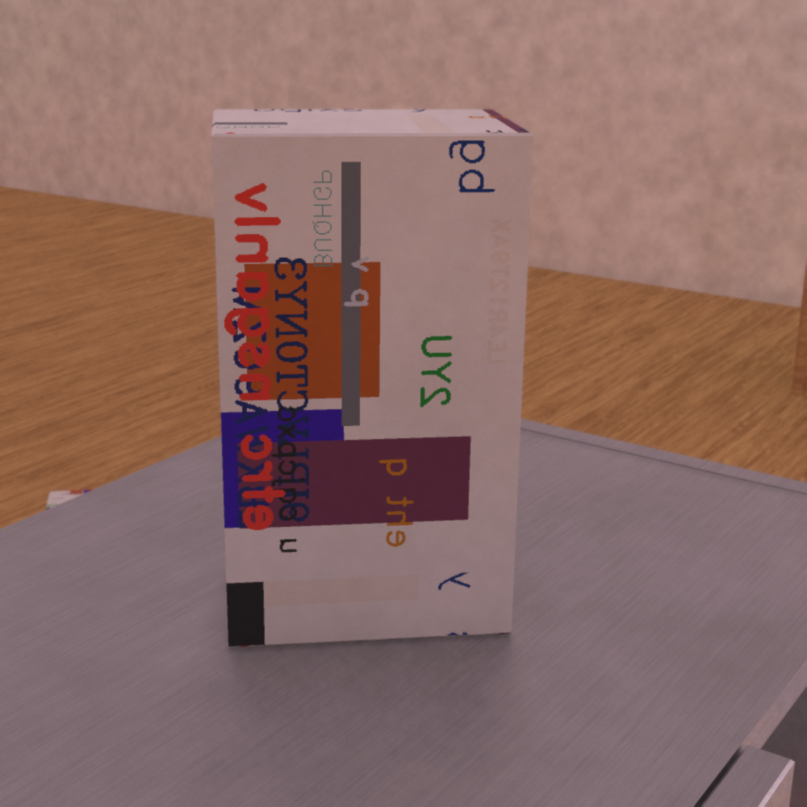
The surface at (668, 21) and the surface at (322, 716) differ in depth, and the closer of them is the surface at (322, 716).
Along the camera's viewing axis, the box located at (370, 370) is 0.4 metres out.
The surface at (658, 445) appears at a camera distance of 2.4 metres.
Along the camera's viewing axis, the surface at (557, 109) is 3.6 metres out.
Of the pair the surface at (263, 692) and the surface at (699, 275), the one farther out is the surface at (699, 275).
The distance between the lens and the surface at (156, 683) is 0.4 metres.
